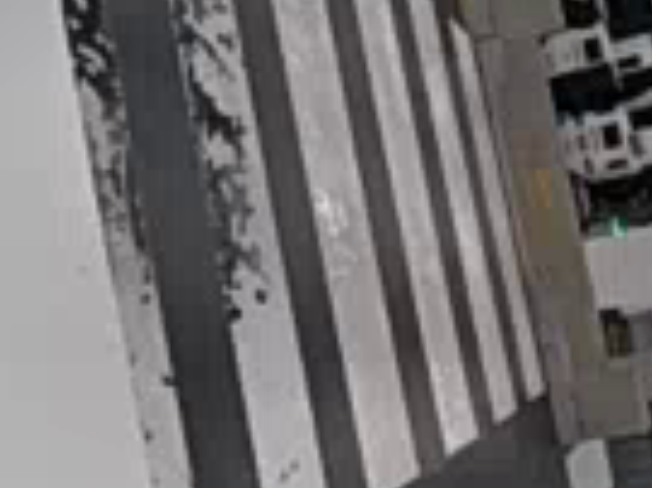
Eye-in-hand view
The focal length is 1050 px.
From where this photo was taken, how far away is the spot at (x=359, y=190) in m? 3.78 metres
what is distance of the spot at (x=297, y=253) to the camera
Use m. 3.09 metres
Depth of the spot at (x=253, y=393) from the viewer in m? 2.63 metres
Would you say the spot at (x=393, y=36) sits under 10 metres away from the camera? Yep
